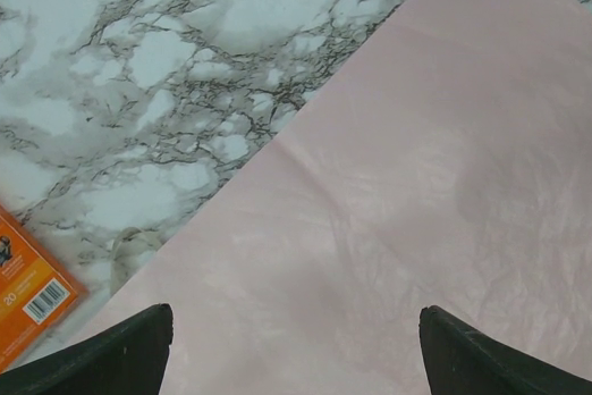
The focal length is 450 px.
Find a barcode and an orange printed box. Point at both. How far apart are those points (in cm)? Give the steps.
Barcode: at (53, 294), depth ≈ 34.6 cm
Orange printed box: at (8, 288), depth ≈ 34.4 cm
Gap across the image ≈ 3.5 cm
Depth gap = 34.6 - 34.4 = 0.2 cm
Distance = sqrt(gap across the image^2 + depth gap^2) = sqrt(3.5^2 + 0.2^2) = 3.5 cm
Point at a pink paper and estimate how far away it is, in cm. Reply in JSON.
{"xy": [480, 171], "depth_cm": 38.6}
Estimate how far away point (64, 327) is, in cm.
36.9
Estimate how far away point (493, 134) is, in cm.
38.6
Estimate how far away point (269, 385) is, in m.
0.379
